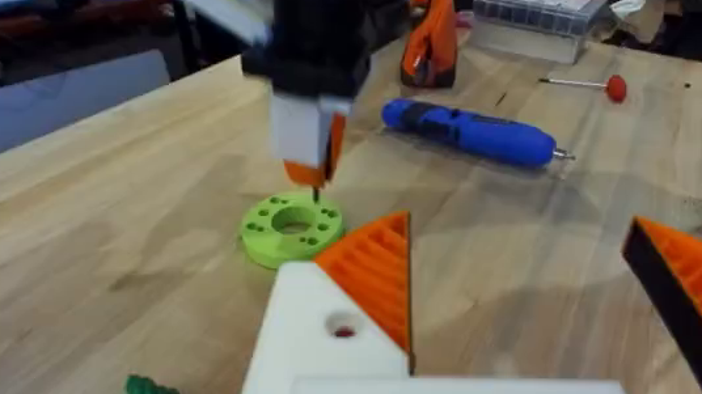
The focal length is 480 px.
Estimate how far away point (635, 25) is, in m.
1.243
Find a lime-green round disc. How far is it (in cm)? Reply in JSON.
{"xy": [292, 227], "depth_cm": 43.4}
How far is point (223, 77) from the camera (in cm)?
69.4
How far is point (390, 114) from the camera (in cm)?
56.9
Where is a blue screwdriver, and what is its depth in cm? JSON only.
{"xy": [498, 139], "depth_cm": 51.7}
